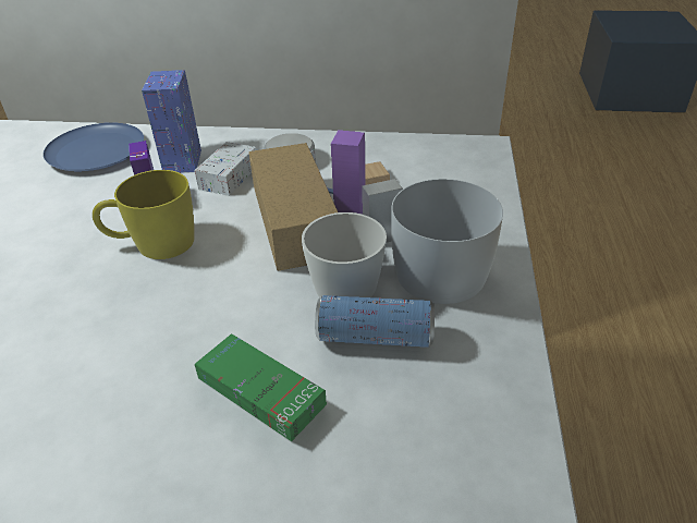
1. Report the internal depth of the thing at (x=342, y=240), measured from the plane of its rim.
7 cm
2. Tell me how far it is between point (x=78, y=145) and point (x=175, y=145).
24 cm
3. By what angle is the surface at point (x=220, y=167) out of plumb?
90°
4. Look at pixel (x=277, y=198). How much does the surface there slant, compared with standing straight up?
90°
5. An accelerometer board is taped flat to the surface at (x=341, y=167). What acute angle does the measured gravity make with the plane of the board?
0°
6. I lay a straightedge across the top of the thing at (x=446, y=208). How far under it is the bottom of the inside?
10 cm
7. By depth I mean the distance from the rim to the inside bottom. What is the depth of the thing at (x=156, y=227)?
9 cm
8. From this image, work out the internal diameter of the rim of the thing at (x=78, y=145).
17 cm
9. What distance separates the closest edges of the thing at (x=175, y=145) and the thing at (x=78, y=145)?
5 cm
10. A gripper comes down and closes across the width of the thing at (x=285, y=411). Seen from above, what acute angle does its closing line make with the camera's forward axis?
37°
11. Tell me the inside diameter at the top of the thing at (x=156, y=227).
9 cm
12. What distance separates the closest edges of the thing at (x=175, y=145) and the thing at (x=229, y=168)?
3 cm
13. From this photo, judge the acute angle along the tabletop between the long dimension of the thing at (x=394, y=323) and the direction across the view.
6°
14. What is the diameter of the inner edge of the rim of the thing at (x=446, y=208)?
13 cm
